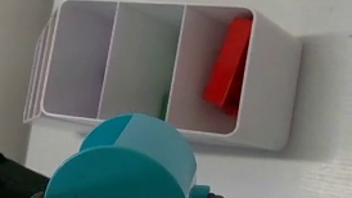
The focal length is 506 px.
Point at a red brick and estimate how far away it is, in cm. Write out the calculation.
Position in the image: (229, 60)
Endpoints: (219, 107), (235, 16)
Span in pixels = sqrt((235 - 219)^2 + (107 - 16)^2) = 92 px
Real span: about 6.6 cm
Depth = focal length * real span / span in pixels = 506 * 6.6 / 92 = 36.3 cm
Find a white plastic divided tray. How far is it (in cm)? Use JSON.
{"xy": [275, 97], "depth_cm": 37.0}
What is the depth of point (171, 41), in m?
0.41
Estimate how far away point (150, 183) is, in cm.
12.4
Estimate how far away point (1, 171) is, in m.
0.22
